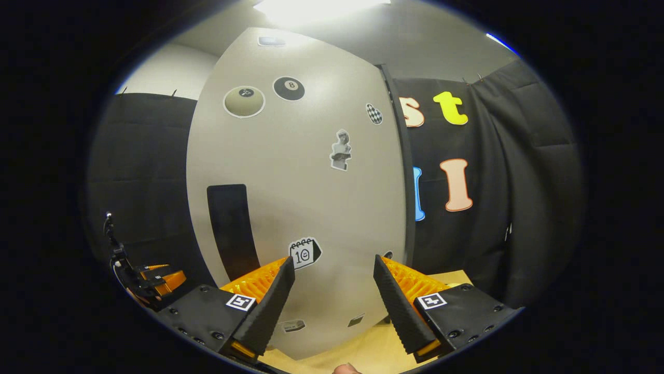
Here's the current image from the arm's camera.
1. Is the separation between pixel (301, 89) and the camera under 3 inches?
No.
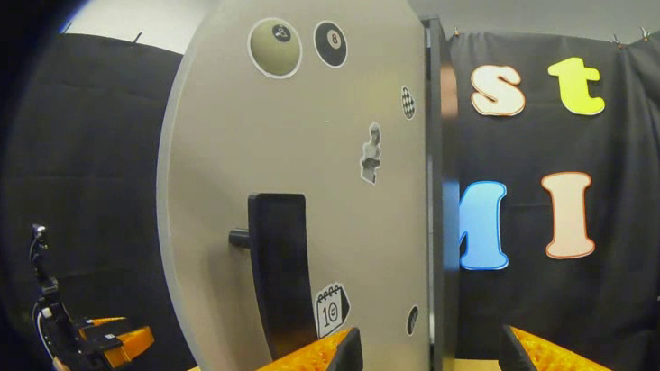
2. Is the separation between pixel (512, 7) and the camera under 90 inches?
Yes.
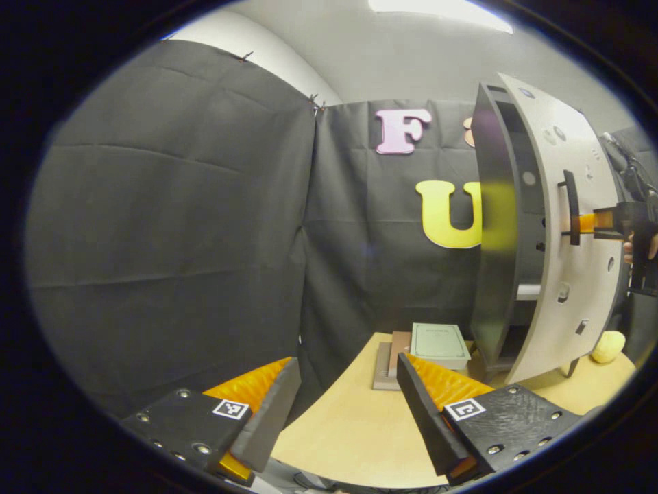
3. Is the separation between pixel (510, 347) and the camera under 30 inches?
Yes.
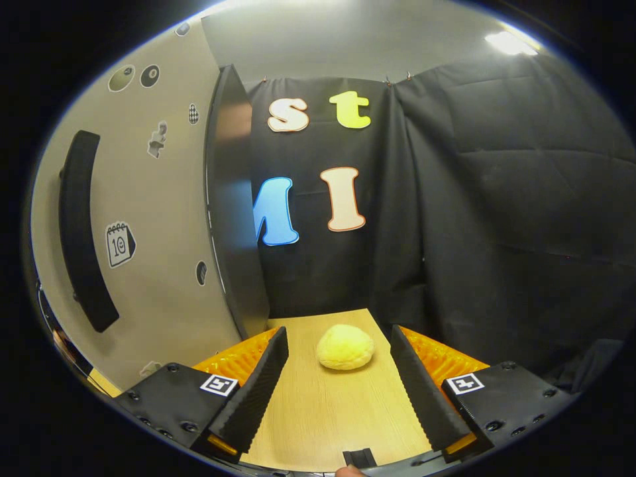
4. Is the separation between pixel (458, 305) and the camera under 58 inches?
Yes.
